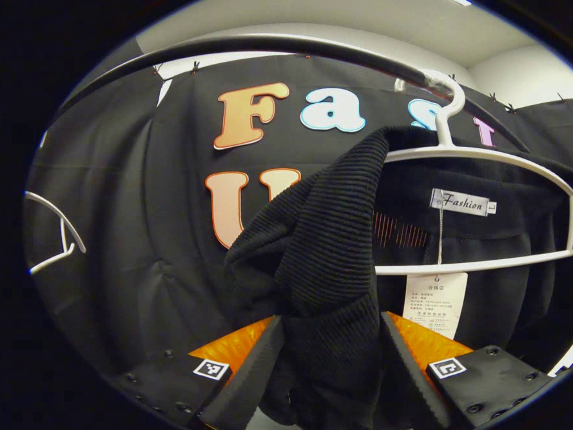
What's the depth of the spot at <457, 190> in this frame (metres)? Approx. 0.108 meters.
please estimate depth for the spot at <192, 247>
Measure in metres. Approx. 0.717 meters.
Give me the depth of the spot at <318, 244>. Measure in metres. Approx. 0.115 meters.
What's the length of the vector from the spot at <359, 202> to the spot at <318, 244> (metres)? Approx. 0.036 meters.
Which of the spot at <359, 202> or the spot at <343, 140> is the shorter distance from the camera? The spot at <359, 202>.
Who's closer to the camera, the spot at <449, 219> or the spot at <252, 187>? The spot at <449, 219>.
